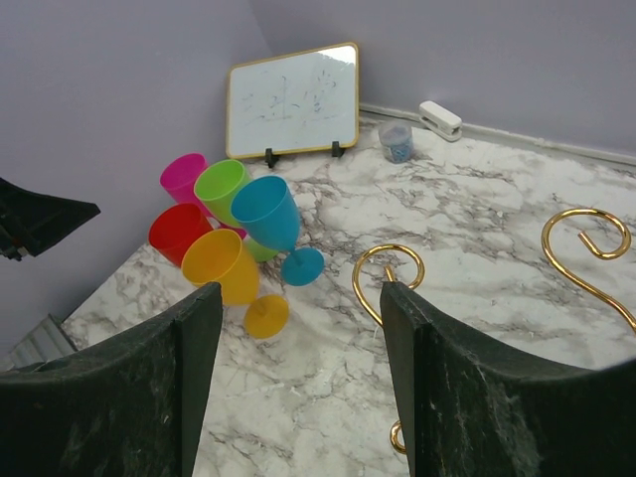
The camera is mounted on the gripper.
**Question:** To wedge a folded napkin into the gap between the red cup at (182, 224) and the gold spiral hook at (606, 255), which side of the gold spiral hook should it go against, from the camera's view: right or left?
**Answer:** left

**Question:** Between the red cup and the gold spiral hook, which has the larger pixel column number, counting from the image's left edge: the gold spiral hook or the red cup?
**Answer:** the gold spiral hook

